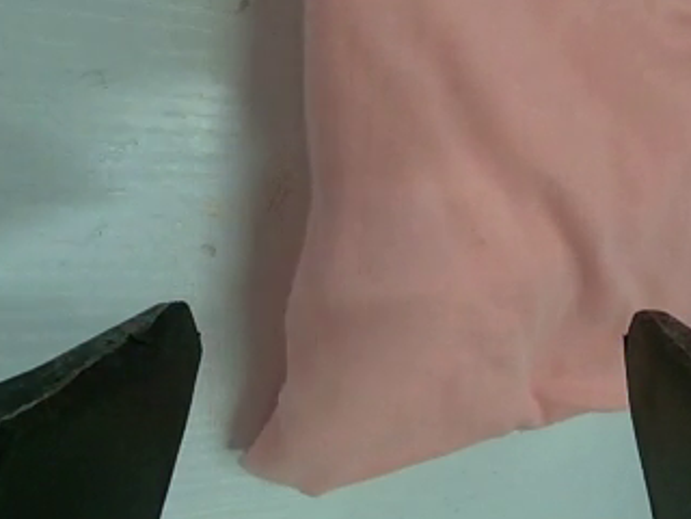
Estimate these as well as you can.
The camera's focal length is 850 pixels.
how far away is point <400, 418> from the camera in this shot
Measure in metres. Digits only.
0.218

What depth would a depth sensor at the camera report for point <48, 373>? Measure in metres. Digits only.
0.115

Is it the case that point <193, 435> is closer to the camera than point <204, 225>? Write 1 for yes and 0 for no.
0

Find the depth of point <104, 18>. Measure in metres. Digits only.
0.160

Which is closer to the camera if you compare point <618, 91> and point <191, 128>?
point <191, 128>

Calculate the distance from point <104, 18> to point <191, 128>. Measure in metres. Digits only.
0.028

